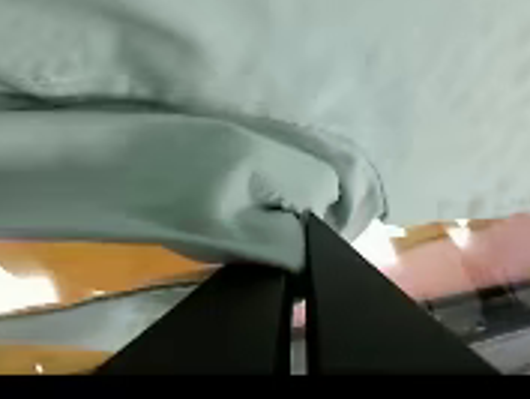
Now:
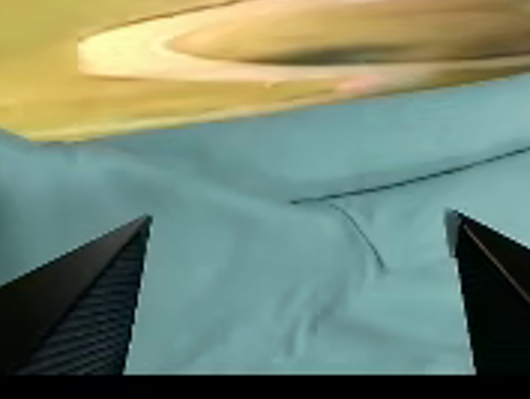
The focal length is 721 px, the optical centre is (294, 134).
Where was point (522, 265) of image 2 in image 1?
on the gripper
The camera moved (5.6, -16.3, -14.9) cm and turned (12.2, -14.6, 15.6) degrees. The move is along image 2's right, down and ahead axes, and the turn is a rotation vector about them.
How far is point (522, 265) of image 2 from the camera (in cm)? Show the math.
Match in image 1: it moves with the camera, so can't triangulate
Depth ≈ 9.7 cm
